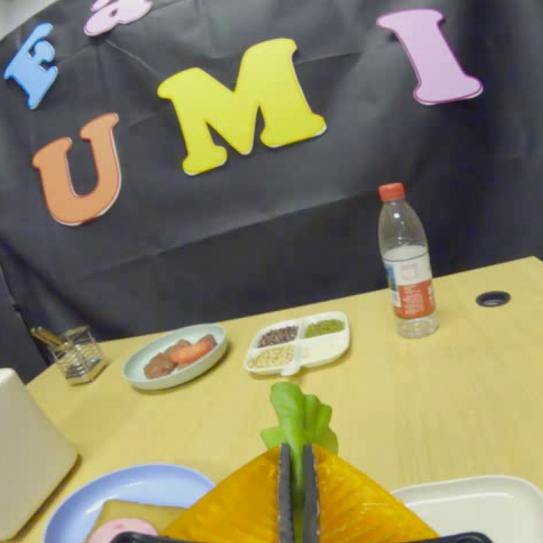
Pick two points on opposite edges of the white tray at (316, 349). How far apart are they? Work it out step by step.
Actual span ~ 17.1 cm
Edges: (244, 357), (350, 333)
Apparent span = sqrt((350 - 244)**2 + (357 - 333)**2) = 109 px
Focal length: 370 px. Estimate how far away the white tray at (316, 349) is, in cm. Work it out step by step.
Distance from the camera = focal length * actual span / apparent span = 370 * 17.1 / 109 = 58.0 cm
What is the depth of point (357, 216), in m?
0.811
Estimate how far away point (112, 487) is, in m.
0.282
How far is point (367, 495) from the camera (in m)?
0.097
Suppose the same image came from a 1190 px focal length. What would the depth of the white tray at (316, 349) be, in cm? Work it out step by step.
Distance from the camera = focal length * actual span / apparent span = 1190 * 17.1 / 109 = 186.7 cm
